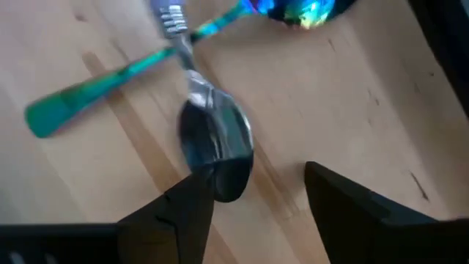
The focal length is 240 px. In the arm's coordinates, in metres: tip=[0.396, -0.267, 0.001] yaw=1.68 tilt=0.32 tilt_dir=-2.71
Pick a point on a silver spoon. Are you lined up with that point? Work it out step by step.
Silver spoon: pixel (212, 139)
Going straight down, the gripper lands at: (261, 170)
Offset right in the picture ≈ -0.021 m
Offset up in the picture ≈ 0.015 m
Picture right, in the arm's axes = (cos(yaw), sin(yaw)) = (cos(1.68), sin(1.68)) = (-0.109, 0.994)
Picture up, in the arm's axes = (-sin(yaw), cos(yaw)) = (-0.994, -0.109)
Move = offset right * picture right + offset up * picture up = -0.021 * (-0.109, 0.994) + 0.015 * (-0.994, -0.109) = (-0.013, -0.023) m
Target = tip + move = (0.396, -0.267) + (-0.013, -0.023) = (0.383, -0.290) m
Length of the move = sqrt((-0.013)^2 + (-0.023)^2) = 0.026 m
Lined up (within 0.02 m)? 0.026 >= 0.02, so no
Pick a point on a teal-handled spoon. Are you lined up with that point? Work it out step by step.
Teal-handled spoon: pixel (110, 81)
Going straight down, the gripper lands at: (261, 170)
Offset right in the picture ≈ -0.070 m
Offset up in the picture ≈ 0.042 m
Picture right, in the arm's axes = (cos(yaw), sin(yaw)) = (cos(1.68), sin(1.68)) = (-0.109, 0.994)
Picture up, in the arm's axes = (-sin(yaw), cos(yaw)) = (-0.994, -0.109)
Move = offset right * picture right + offset up * picture up = -0.070 * (-0.109, 0.994) + 0.042 * (-0.994, -0.109) = (-0.034, -0.074) m
Target = tip + move = (0.396, -0.267) + (-0.034, -0.074) = (0.362, -0.341) m
Length of the move = sqrt((-0.034)^2 + (-0.074)^2) = 0.081 m
Lined up (within 0.02 m)? 0.081 >= 0.02, so no
